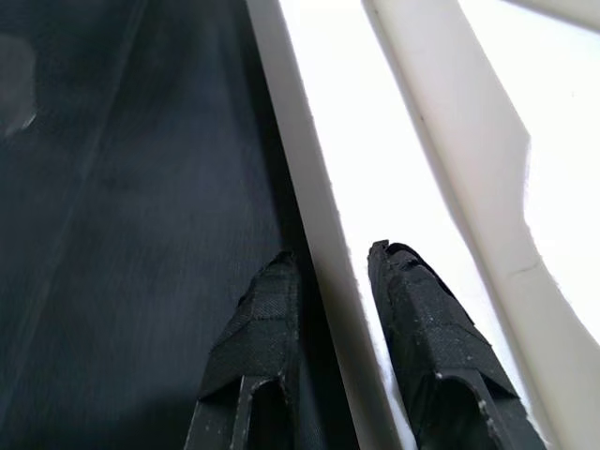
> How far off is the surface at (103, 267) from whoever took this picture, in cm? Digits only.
11.8
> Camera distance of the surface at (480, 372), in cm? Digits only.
6.2
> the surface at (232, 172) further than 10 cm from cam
Yes
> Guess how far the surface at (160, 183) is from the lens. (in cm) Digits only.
14.0
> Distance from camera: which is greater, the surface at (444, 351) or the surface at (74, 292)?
surface at (74, 292)
